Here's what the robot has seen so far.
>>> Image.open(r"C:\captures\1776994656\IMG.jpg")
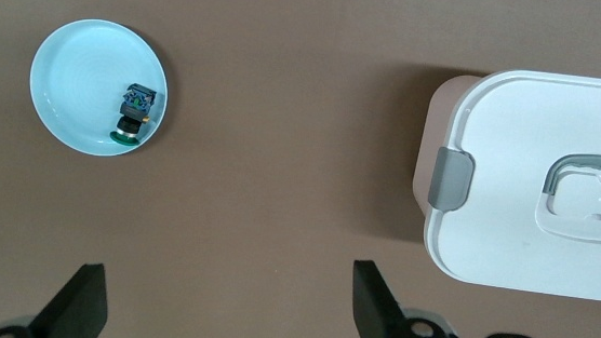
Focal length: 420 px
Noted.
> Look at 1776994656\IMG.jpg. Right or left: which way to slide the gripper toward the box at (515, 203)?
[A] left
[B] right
B
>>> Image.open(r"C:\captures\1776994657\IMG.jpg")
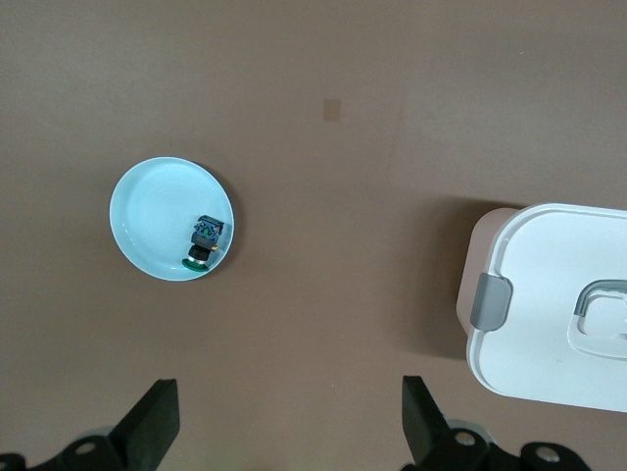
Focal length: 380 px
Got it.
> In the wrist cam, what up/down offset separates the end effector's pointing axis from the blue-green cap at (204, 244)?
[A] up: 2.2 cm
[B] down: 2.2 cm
A
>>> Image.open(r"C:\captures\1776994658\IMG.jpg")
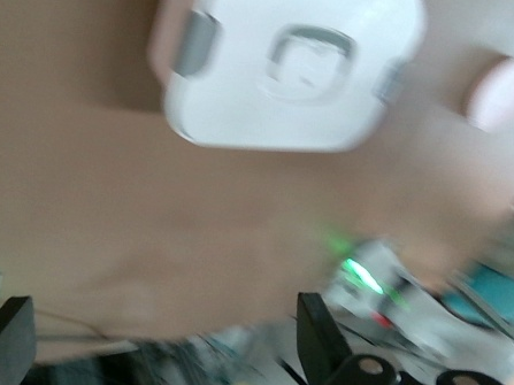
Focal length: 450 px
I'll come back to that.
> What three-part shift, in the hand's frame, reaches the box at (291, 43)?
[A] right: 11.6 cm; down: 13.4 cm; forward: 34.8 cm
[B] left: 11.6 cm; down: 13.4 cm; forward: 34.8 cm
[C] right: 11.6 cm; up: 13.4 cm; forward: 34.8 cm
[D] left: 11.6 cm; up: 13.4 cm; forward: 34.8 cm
C
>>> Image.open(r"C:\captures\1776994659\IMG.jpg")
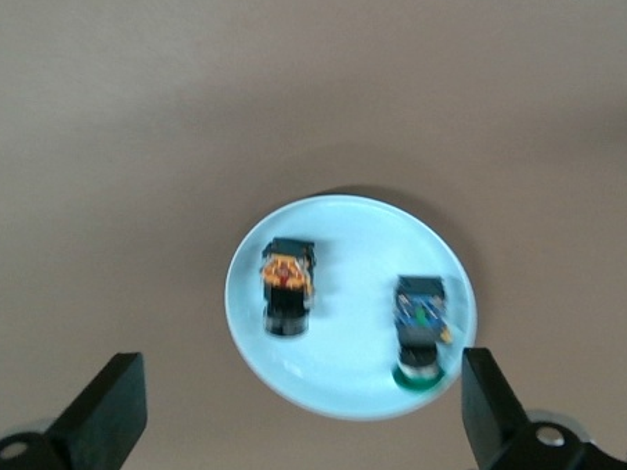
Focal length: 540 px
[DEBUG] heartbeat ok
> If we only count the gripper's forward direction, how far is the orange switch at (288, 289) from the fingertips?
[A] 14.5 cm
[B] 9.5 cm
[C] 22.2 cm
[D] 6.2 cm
C
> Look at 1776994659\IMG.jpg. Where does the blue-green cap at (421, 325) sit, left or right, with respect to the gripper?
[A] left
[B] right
B
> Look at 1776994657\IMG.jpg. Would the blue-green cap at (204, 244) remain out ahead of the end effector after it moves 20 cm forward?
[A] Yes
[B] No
A
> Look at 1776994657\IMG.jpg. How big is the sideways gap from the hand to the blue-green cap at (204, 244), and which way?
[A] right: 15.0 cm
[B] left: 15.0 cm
B
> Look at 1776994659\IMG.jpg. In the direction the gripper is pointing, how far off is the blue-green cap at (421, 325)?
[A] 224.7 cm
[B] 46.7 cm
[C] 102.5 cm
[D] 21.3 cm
D
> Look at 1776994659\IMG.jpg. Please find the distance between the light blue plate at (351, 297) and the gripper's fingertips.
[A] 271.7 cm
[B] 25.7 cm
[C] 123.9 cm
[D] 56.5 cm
B
